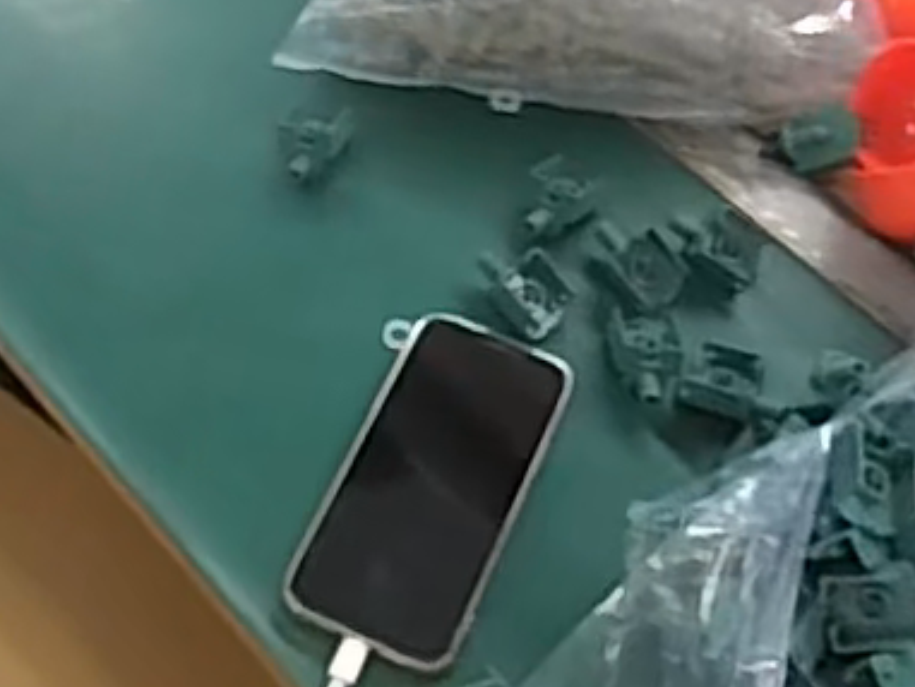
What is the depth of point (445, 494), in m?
0.60
